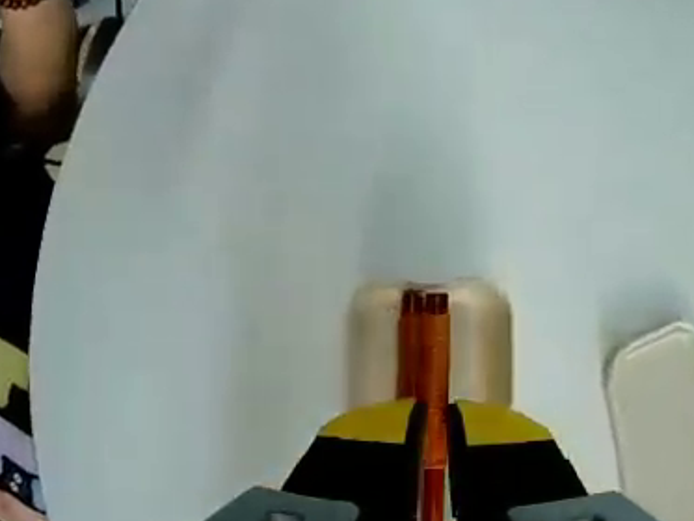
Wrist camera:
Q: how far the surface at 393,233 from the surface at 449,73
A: Roughly 8.4 centimetres
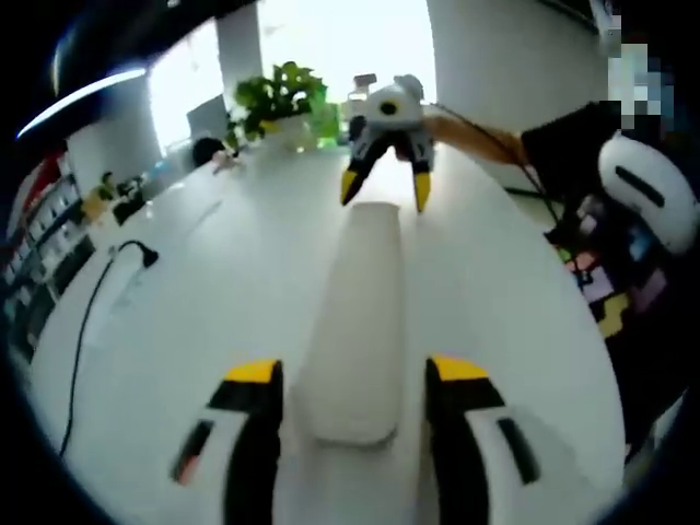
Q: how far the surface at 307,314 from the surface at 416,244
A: Roughly 13.3 centimetres
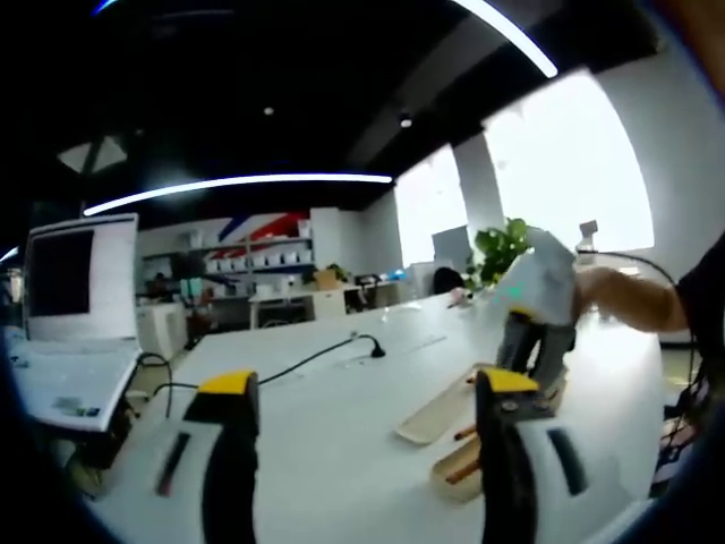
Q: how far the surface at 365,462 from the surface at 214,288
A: Roughly 510.1 centimetres
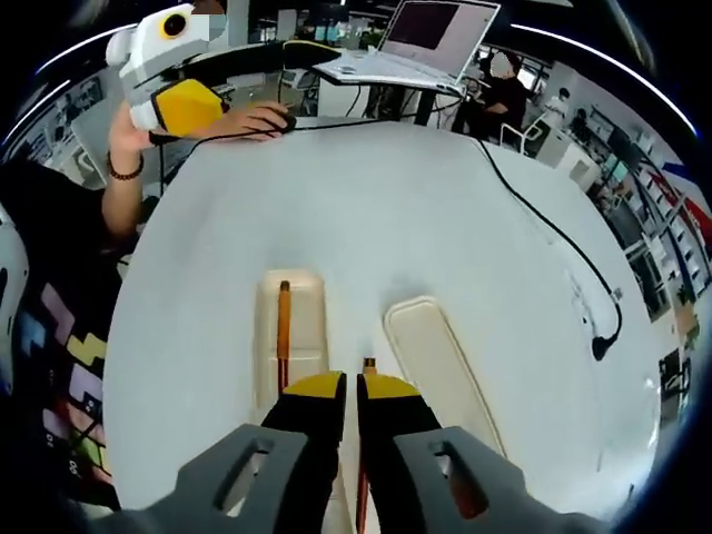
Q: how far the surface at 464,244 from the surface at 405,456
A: Roughly 24.2 centimetres
